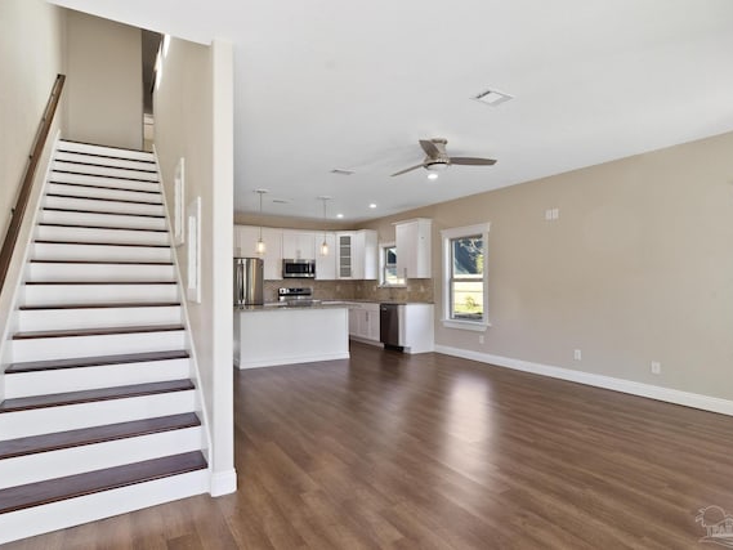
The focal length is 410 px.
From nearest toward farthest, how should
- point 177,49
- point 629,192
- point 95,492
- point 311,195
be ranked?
point 95,492 → point 177,49 → point 629,192 → point 311,195

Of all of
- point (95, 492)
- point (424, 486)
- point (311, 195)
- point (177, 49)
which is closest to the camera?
point (95, 492)

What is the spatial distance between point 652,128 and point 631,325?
6.91 feet

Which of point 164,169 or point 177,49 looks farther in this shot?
point 164,169

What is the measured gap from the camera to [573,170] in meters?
5.23

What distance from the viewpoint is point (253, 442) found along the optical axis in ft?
10.4

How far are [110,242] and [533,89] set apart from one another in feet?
13.0

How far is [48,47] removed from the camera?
4.29 metres

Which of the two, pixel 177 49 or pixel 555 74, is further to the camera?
pixel 177 49

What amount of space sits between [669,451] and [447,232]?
4.58 m

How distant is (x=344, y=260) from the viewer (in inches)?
365

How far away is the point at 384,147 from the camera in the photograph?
14.2ft

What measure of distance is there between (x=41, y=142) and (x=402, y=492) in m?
3.67

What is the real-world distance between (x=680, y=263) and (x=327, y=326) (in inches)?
178

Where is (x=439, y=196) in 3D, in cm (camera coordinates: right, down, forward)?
(120, -129, 674)

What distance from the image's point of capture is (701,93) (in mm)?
3163

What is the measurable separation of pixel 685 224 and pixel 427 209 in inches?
160

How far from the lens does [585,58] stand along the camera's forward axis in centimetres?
265

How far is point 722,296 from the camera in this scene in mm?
3982

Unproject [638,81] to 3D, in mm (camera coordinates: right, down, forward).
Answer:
(1941, -1381, 2977)

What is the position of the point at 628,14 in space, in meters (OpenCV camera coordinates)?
(1.40, -1.39, 2.23)

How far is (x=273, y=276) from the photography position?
852 centimetres
